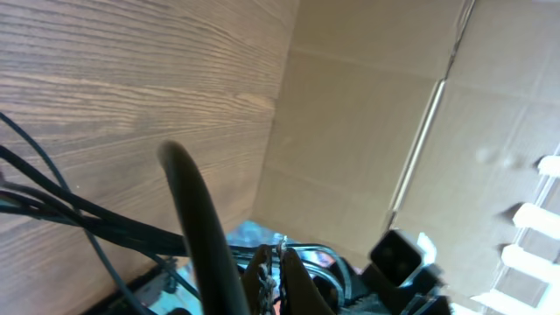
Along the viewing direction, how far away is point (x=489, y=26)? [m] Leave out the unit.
0.68
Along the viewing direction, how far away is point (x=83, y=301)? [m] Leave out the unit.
0.44
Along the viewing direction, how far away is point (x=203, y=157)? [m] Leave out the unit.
0.62
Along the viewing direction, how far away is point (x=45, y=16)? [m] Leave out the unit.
0.29
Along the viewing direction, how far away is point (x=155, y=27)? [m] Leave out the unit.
0.41
